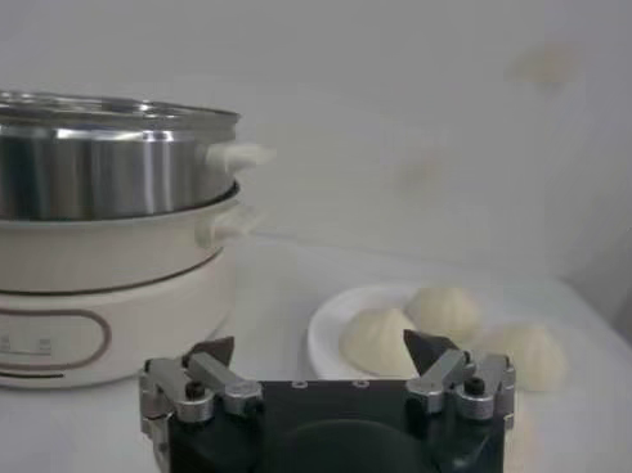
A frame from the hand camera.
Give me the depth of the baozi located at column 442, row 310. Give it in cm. 48.2 centimetres
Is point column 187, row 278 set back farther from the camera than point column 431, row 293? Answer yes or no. no
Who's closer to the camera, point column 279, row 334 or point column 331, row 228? point column 279, row 334
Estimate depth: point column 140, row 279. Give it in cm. 33.2 centimetres
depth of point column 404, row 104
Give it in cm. 66.9 centimetres
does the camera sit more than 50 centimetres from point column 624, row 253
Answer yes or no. yes
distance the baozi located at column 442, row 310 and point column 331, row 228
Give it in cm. 30.0 centimetres
